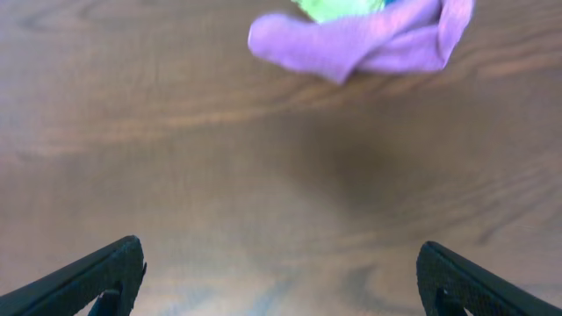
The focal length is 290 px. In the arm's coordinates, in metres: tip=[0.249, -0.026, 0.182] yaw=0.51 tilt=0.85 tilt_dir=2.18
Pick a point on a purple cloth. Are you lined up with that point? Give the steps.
Purple cloth: at (400, 39)
Where the gripper would land if lowered straight down: (301, 275)
Error right in the picture ≈ 0.111 m
Error up in the picture ≈ 0.222 m
Picture right, in the arm's axes = (cos(yaw), sin(yaw)) = (cos(0.51), sin(0.51)) = (0.873, 0.488)
Picture up, in the arm's axes = (-sin(yaw), cos(yaw)) = (-0.488, 0.873)
Move = error right * picture right + error up * picture up = 0.111 * (0.873, 0.488) + 0.222 * (-0.488, 0.873) = (-0.011, 0.248) m
Goal = tip + move = (0.249, -0.026) + (-0.011, 0.248) = (0.238, 0.222) m
Distance to move = sqrt((-0.011)^2 + 0.248^2) = 0.248 m
Lined up (within 0.02 m)? 0.248 >= 0.02, so no
